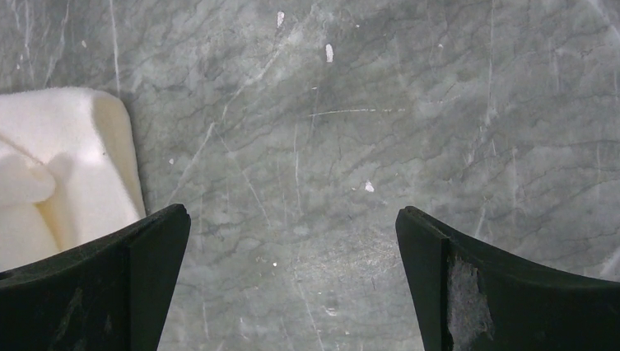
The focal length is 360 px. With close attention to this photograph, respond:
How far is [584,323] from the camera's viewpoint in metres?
0.051

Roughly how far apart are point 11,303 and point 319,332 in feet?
0.582

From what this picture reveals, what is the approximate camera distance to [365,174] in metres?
0.176

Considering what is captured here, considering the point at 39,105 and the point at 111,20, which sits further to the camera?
the point at 39,105

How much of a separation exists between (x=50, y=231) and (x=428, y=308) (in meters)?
0.308

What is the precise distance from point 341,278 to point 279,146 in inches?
3.15

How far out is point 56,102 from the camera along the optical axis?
24.2 cm

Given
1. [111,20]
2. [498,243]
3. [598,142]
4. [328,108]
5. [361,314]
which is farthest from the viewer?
[111,20]

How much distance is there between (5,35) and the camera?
286 millimetres

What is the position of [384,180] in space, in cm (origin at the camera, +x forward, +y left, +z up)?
(17.2, -3.6, -0.2)

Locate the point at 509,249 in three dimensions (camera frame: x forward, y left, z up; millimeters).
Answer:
(155, -86, -32)

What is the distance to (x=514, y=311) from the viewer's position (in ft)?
0.215

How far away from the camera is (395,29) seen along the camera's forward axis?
0.154 metres

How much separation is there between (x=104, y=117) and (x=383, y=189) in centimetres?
18.0

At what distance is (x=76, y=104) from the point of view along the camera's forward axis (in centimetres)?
22.6

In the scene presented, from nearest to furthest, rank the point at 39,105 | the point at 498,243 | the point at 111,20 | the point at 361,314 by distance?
the point at 498,243
the point at 361,314
the point at 111,20
the point at 39,105

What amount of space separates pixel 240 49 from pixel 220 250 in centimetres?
12.6

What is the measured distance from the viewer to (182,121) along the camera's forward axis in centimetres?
22.2

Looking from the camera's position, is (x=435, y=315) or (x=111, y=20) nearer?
(x=435, y=315)

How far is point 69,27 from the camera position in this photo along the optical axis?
0.249 m

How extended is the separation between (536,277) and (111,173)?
254 mm

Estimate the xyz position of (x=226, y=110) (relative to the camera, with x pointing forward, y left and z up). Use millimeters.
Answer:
(204, 48, 37)

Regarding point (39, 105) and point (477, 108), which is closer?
point (477, 108)
